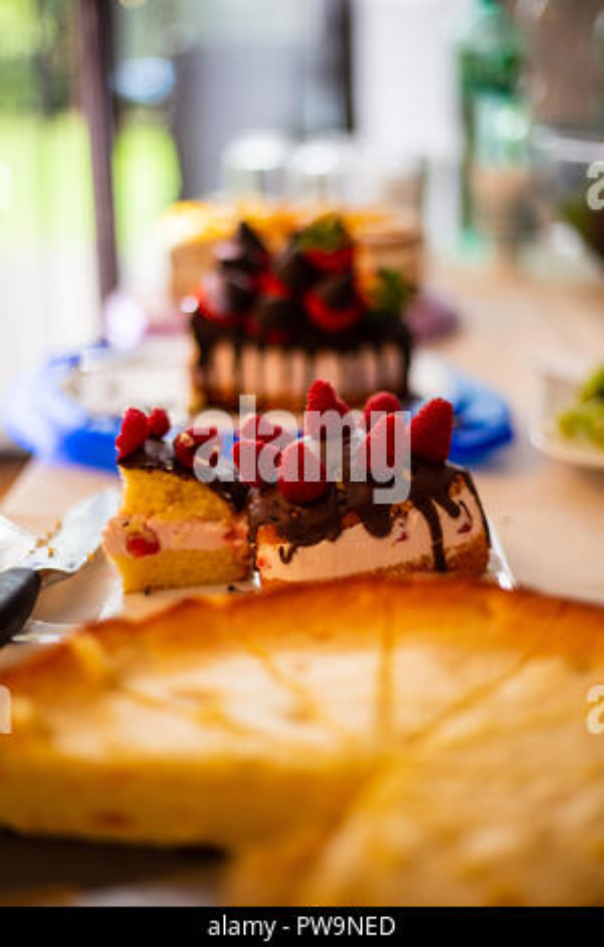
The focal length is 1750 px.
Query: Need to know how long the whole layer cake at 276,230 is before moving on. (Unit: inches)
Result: 8.5 inches
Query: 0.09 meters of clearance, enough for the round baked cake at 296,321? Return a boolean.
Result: False
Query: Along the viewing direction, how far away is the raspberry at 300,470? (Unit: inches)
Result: 27.7 inches
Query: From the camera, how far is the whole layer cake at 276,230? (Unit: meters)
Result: 1.373 meters
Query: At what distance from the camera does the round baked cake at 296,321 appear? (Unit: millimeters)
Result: 1087 millimeters
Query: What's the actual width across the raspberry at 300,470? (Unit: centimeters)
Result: 1.9 centimeters
